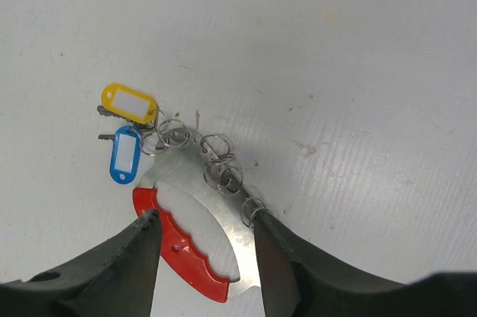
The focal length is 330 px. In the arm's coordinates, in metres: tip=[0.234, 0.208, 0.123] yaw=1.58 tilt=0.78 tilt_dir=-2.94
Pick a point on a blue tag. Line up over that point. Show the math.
Blue tag: pixel (124, 154)
Going straight down, the gripper lands at: (234, 185)
Gap right in the image ≈ -0.091 m
Gap up in the image ≈ 0.023 m
Image right, in the arm's axes = (cos(yaw), sin(yaw)) = (cos(1.58), sin(1.58)) = (-0.009, 1.000)
Image up, in the arm's axes = (-sin(yaw), cos(yaw)) = (-1.000, -0.009)
Move = gap right × image right + gap up × image up = -0.091 × (-0.009, 1.000) + 0.023 × (-1.000, -0.009) = (-0.022, -0.091) m
Target = tip + move = (0.234, 0.208) + (-0.022, -0.091) = (0.212, 0.117) m
Length of the move = √((-0.022)² + (-0.091)²) = 0.094 m
Lined up before moving (within 0.02 m)? 0.094 ≥ 0.02, so no
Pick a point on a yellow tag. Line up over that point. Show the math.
Yellow tag: pixel (130, 103)
Going straight down, the gripper lands at: (234, 185)
Gap right in the image ≈ -0.082 m
Gap up in the image ≈ 0.064 m
Image right, in the arm's axes = (cos(yaw), sin(yaw)) = (cos(1.58), sin(1.58)) = (-0.009, 1.000)
Image up, in the arm's axes = (-sin(yaw), cos(yaw)) = (-1.000, -0.009)
Move = gap right × image right + gap up × image up = -0.082 × (-0.009, 1.000) + 0.064 × (-1.000, -0.009) = (-0.063, -0.083) m
Target = tip + move = (0.234, 0.208) + (-0.063, -0.083) = (0.171, 0.125) m
Length of the move = √((-0.063)² + (-0.083)²) = 0.104 m
Lined up before moving (within 0.02 m)? 0.104 ≥ 0.02, so no
